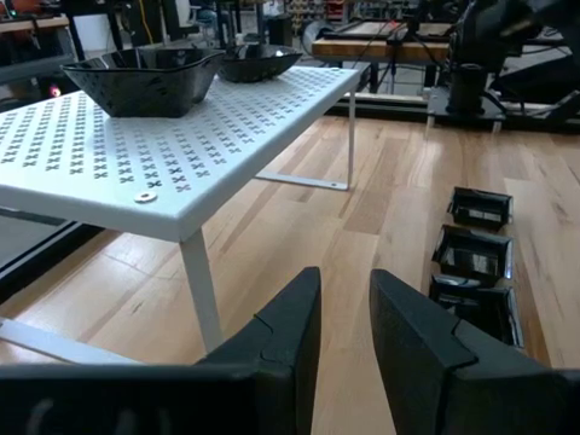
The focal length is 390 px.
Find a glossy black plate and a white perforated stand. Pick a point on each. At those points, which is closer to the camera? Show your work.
Glossy black plate: pixel (143, 82), depth ≈ 26.3 cm
White perforated stand: pixel (138, 175), depth ≈ 19.1 cm
Comparison: 19.1 < 26.3
Answer: white perforated stand
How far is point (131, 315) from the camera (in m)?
0.30
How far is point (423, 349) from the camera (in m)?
0.07
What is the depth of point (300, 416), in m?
0.06
